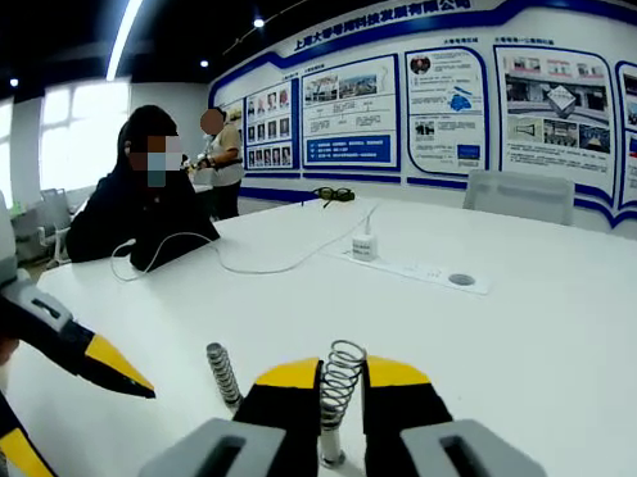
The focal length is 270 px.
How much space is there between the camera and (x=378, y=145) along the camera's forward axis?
89.82 inches

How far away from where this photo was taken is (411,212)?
82.1 cm

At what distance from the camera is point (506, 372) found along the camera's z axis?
0.174 metres

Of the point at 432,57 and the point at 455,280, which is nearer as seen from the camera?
the point at 455,280

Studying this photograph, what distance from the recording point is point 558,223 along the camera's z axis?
0.638 meters

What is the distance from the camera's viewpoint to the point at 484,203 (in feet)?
2.788

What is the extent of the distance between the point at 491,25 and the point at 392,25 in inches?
35.33

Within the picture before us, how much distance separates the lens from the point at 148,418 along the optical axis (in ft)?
0.480

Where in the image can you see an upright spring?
(339, 382)

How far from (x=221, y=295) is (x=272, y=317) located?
0.321 ft

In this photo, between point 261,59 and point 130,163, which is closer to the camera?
point 130,163

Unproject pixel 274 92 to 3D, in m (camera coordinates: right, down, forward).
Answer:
(-0.587, -1.802, 2.986)

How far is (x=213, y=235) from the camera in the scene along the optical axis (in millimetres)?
615

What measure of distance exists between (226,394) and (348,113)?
259.9 cm

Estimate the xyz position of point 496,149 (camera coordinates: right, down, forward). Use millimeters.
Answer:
(1292, -656, 1587)

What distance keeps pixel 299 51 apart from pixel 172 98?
8.501ft

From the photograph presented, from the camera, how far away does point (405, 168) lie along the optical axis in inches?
85.23
